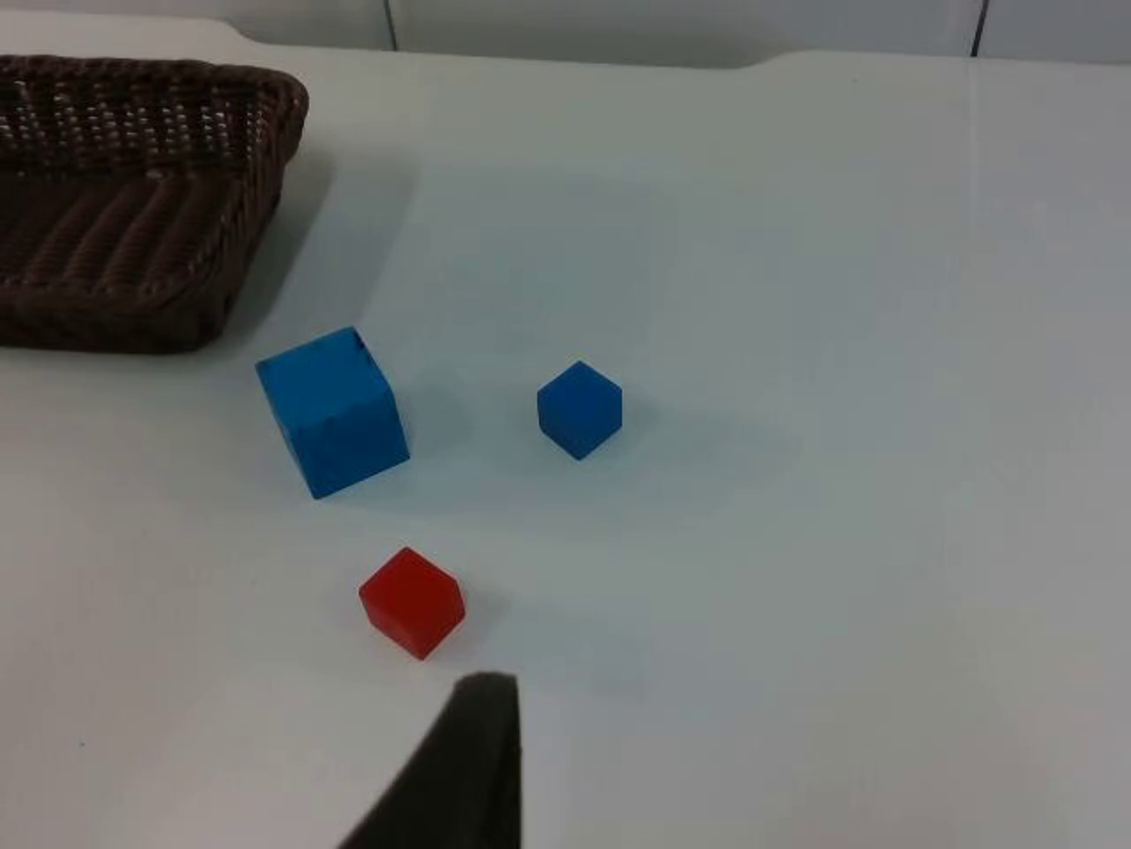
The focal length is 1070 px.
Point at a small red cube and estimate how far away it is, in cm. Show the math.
Position in the image: (414, 602)
Endpoints: (380, 569), (446, 635)
Span in pixels = √((446 - 380)² + (635 - 569)²) = 93 px
Actual span ≈ 3.9 cm
Depth = focal length × actual span / span in pixels = 1070 × 3.9 / 93 = 44.9 cm
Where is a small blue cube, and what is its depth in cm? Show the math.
Position in the image: (578, 402)
Endpoints: (548, 434), (611, 383)
Span in pixels = √((611 - 548)² + (434 - 383)²) = 81 px
Actual span ≈ 3.9 cm
Depth = focal length × actual span / span in pixels = 1070 × 3.9 / 81 = 51.5 cm
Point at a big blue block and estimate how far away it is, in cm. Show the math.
Position in the image: (331, 398)
Endpoints: (306, 343), (366, 477)
Span in pixels = √((366 - 306)² + (477 - 343)²) = 147 px
Actual span ≈ 6.7 cm
Depth = focal length × actual span / span in pixels = 1070 × 6.7 / 147 = 48.8 cm
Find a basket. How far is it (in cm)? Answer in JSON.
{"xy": [144, 167], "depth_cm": 65.5}
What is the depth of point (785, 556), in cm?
46.6
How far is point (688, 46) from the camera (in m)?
0.753
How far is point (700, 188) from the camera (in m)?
0.639
